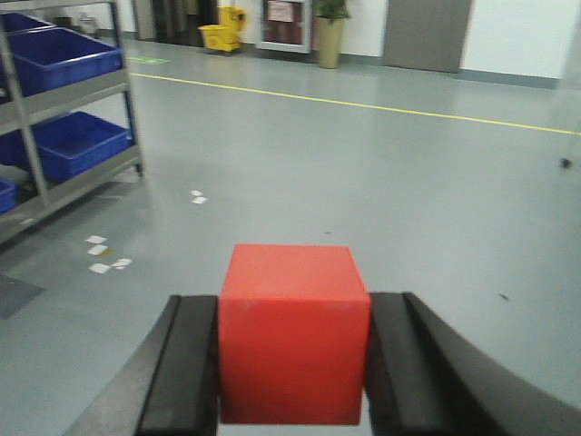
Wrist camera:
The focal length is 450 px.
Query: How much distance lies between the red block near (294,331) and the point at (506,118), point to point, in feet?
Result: ~11.7 ft
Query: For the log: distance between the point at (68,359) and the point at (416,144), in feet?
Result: ~7.2 ft
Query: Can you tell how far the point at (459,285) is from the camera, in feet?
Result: ~5.4 ft
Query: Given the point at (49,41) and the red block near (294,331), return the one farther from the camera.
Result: the point at (49,41)
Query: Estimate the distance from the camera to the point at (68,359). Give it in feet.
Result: ~4.3 ft
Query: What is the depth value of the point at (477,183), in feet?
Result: ~7.7 ft
